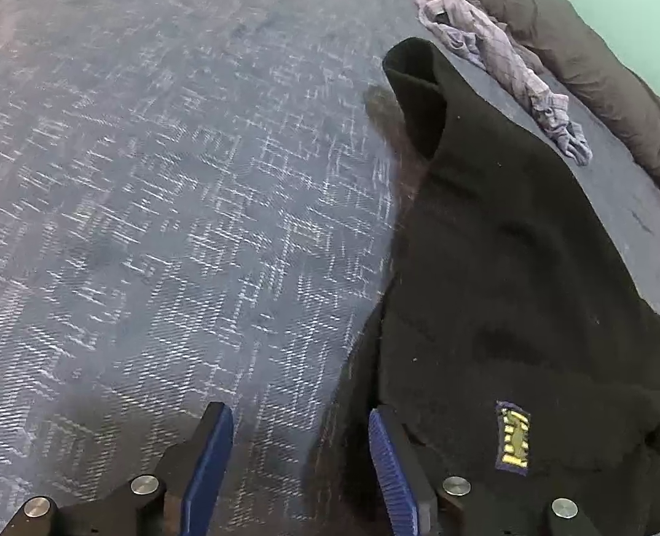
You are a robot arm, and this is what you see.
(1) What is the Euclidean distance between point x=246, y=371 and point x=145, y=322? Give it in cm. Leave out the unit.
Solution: 4
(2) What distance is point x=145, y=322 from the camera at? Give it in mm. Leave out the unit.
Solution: 126
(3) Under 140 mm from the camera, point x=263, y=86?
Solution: no
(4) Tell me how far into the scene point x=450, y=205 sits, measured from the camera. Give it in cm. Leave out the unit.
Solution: 20
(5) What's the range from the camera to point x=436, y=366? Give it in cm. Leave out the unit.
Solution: 16
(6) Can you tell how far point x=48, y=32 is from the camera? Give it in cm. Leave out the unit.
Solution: 17
